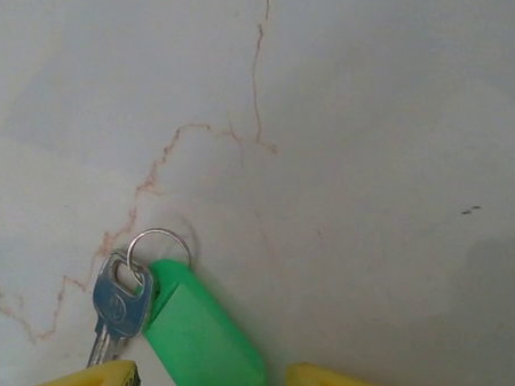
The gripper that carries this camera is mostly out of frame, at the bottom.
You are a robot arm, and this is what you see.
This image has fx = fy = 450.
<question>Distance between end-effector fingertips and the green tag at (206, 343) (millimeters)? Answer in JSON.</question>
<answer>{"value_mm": 14}</answer>
